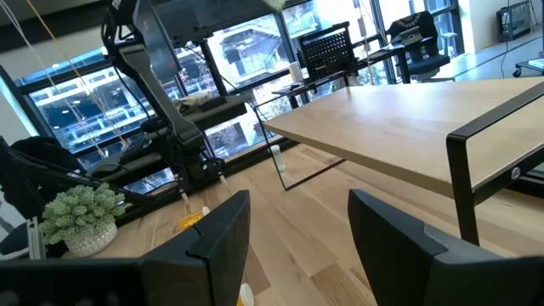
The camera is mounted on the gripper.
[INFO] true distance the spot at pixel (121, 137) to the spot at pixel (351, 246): 375 cm
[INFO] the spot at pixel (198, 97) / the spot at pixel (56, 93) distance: 308 cm
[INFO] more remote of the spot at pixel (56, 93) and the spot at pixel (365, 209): the spot at pixel (56, 93)
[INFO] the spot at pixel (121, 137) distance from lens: 347 cm
